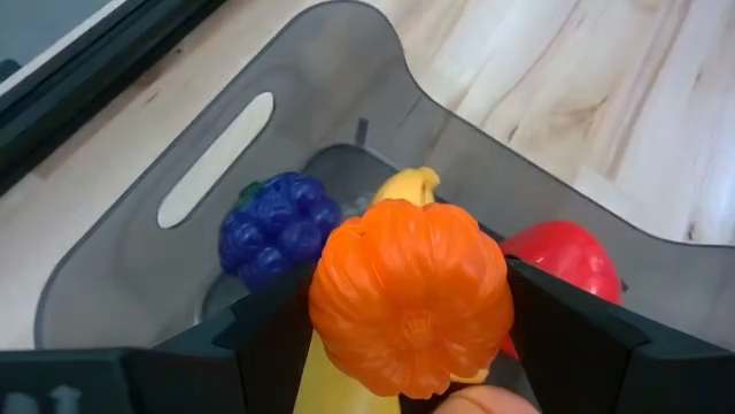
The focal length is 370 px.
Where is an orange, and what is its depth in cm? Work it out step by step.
Location: (410, 296)
Edge pixels: (337, 366), (486, 233)
Apparent size = sqrt((486 - 337)**2 + (366 - 233)**2) = 200 px
Actual size ~ 4.6 cm
Distance = focal length * actual size / apparent size = 370 * 4.6 / 200 = 8.5 cm
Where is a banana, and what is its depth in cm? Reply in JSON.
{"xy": [404, 183], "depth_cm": 15.9}
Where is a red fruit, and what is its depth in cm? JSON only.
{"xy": [564, 259], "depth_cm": 13.7}
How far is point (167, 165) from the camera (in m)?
0.107
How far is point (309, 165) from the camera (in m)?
0.189
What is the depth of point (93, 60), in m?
0.178
